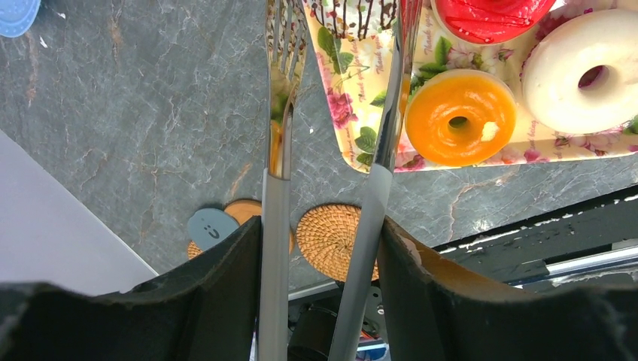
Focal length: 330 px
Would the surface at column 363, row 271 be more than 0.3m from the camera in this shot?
Nope.
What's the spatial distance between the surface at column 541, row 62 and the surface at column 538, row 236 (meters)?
Around 0.160m.
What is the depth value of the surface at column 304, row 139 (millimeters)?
Around 294mm.
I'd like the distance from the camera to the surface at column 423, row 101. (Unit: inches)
Around 8.3in.
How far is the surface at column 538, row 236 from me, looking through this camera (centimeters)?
Around 27.7cm.
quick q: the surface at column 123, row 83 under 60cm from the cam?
Yep.
